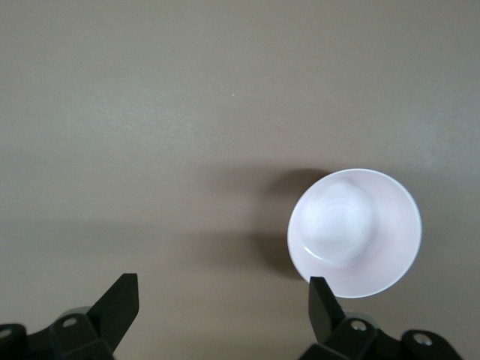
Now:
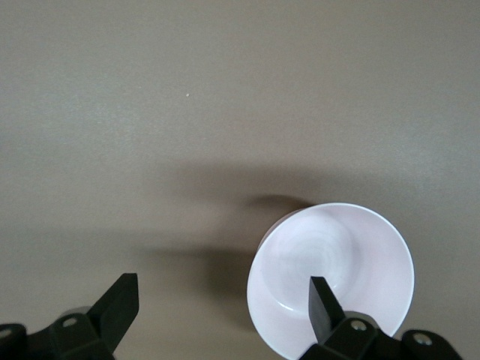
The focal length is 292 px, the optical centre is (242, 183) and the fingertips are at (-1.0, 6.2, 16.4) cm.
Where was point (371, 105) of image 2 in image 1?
[381, 91]
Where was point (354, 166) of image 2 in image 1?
[369, 141]
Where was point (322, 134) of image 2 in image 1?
[341, 117]
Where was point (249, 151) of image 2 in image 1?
[283, 135]
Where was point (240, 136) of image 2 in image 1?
[275, 123]
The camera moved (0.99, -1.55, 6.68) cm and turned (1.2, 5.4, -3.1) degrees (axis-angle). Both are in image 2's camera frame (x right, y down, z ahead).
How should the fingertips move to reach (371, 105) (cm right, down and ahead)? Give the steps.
Same point in image 1: (381, 91)
Lens distortion: small
Without the rotation = (381, 91) rotated by (-1.2, -5.4, 3.1) degrees = (352, 108)
Shift in x = 352 - 371 = -19 px
Pixels from centre = 352 - 242 = 110 px
Depth = (focal length * move right - pixels from centre * move ahead) / shift = (292 * 0.99 - 110 * 6.68) / (-19) = (289.08 - 734.8) / (-19) = -445.72 / (-19) = 23.5 cm
Right of the camera = (x - centre x) * depth / focal length = (371 - 242) * 23.5 / 292 = 10.4 cm
Down from the camera = (y - centre y) * depth / focal length = (105 - 183) * 23.5 / 292 = -6.3 cm
From the fingertips = (right, down, depth) - fingertips = (10.4, -6.3, 23.5) - (-1.0, 6.2, 16.4) = (11.4, -12.5, 7.1) cm
Between the fingers? no
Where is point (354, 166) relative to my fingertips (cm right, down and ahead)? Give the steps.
Same point in image 1: (369, 141)
Lens distortion: small
Without the rotation = (369, 141) rotated by (-1.2, -5.4, 3.1) degrees = (339, 155)
Shift in x = 339 - 354 = -15 px
Pixels from centre = 339 - 242 = 97 px
Depth = (focal length * move right - pixels from centre * move ahead) / shift = (292 * 0.99 - 97 * 6.68) / (-15) = (289.08 - 647.96) / (-15) = -358.88 / (-15) = 23.9 cm
Right of the camera = (x - centre x) * depth / focal length = (354 - 242) * 23.9 / 292 = 9.2 cm
Down from the camera = (y - centre y) * depth / focal length = (166 - 183) * 23.9 / 292 = -1.4 cm
From the fingertips = (right, down, depth) - fingertips = (9.2, -1.4, 23.9) - (-1.0, 6.2, 16.4) = (10.2, -7.6, 7.5) cm
Between the fingers? no
